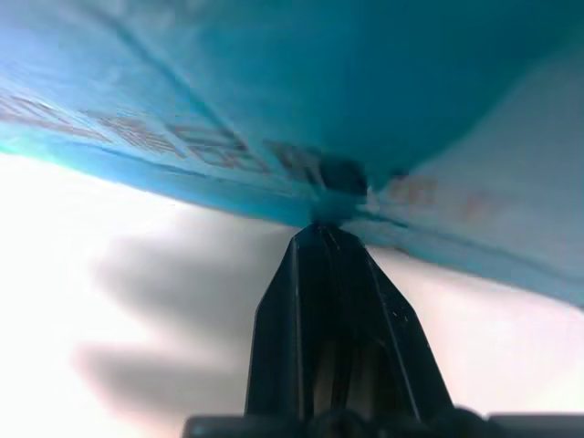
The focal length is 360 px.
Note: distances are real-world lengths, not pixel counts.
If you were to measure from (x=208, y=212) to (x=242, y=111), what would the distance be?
5.1 cm

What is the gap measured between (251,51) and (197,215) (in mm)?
67

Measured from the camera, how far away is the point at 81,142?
0.310ft

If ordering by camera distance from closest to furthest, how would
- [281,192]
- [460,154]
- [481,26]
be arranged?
1. [481,26]
2. [460,154]
3. [281,192]

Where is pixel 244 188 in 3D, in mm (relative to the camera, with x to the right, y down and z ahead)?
(-12, -8, 88)

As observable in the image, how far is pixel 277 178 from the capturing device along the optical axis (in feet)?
0.246

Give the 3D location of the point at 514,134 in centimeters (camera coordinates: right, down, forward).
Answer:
(3.3, -1.3, 5.2)

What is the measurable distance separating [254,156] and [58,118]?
0.050 metres

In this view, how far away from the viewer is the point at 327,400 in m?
0.062

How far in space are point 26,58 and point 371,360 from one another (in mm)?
88

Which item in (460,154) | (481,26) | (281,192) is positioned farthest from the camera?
(281,192)

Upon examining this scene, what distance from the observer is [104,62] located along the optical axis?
6.4 centimetres

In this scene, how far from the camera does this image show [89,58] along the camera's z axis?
0.209 feet

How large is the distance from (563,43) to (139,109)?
6.9cm

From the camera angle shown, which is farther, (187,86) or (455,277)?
(455,277)

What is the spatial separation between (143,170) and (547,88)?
8.8 cm

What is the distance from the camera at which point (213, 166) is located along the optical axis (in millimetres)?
80

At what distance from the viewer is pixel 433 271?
0.104m

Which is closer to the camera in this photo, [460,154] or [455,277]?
[460,154]

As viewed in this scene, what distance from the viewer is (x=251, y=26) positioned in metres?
0.046

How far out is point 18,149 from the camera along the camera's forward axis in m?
0.113

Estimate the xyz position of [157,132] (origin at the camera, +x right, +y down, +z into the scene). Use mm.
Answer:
(-27, -18, 72)
